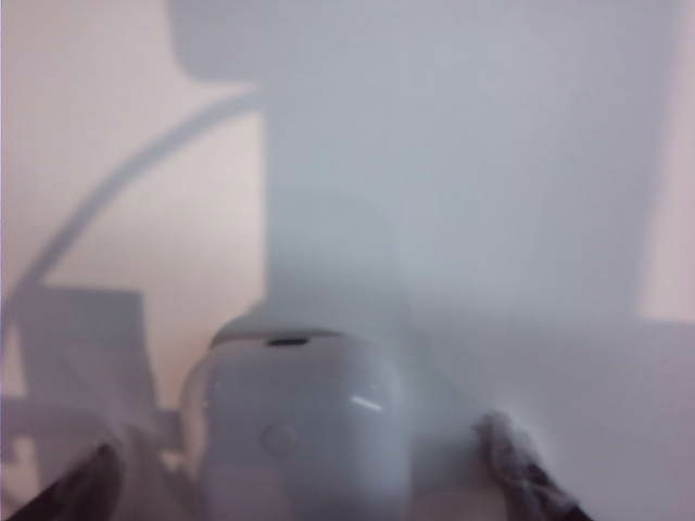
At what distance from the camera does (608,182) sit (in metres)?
0.091

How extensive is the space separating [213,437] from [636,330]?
0.269 feet

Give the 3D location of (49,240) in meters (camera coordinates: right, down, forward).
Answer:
(-0.065, -0.004, 0.106)

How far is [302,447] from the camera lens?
84mm

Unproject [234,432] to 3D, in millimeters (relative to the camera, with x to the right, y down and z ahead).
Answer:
(-21, 30, 86)

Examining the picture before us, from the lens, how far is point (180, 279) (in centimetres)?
10.5

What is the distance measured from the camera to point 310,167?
96mm

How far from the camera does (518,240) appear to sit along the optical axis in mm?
95

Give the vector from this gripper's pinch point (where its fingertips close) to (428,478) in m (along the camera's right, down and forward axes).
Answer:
(0.025, 0.011, 0.013)

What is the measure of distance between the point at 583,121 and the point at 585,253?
0.080 ft

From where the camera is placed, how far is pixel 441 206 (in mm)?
95

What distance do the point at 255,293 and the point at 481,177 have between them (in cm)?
5.1

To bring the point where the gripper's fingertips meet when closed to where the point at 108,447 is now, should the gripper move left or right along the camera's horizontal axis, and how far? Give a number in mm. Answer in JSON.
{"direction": "left", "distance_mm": 44}

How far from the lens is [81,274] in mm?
107

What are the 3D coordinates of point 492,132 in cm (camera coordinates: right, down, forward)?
(2.5, -2.3, 9.1)

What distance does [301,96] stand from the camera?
9.3 cm

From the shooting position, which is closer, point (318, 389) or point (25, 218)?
point (318, 389)

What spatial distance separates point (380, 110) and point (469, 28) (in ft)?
0.068

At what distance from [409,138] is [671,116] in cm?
4.6

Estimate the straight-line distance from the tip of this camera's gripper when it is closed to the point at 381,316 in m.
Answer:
0.030

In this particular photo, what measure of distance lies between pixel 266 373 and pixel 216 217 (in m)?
0.034

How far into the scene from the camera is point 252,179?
98 millimetres
